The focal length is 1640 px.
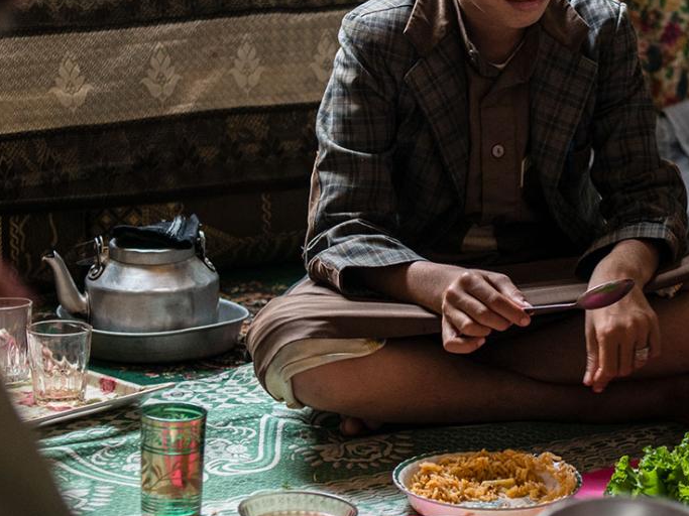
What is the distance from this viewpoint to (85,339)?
122 inches

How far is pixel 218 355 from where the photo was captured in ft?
12.0

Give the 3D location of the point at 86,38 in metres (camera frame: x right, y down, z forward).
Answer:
(-0.64, -0.54, 4.10)

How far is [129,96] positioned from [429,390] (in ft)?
4.80

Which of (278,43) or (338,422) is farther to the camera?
(278,43)

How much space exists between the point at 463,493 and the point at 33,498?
178cm

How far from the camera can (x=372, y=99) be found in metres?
3.22

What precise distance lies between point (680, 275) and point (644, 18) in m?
2.32

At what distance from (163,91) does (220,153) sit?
0.77 ft

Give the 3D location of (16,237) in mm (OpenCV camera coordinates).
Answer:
(-808, -53, 4126)

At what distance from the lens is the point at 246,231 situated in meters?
4.46

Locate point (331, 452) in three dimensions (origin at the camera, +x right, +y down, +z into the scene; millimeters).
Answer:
(-23, 355, 3049)

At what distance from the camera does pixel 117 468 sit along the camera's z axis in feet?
9.66

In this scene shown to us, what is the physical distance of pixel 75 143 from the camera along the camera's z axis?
4.13 metres

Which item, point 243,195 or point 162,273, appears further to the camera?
point 243,195

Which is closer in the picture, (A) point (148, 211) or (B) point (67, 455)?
(B) point (67, 455)

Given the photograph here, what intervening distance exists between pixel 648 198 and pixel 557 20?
401 mm

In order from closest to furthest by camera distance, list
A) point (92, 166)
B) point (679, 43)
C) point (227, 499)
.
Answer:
point (227, 499) < point (92, 166) < point (679, 43)

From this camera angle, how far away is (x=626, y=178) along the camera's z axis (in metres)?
3.29

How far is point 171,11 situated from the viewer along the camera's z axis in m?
4.22

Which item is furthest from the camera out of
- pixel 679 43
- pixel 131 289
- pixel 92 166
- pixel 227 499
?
pixel 679 43

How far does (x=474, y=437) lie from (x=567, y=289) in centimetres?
33

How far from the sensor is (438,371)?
10.1 feet
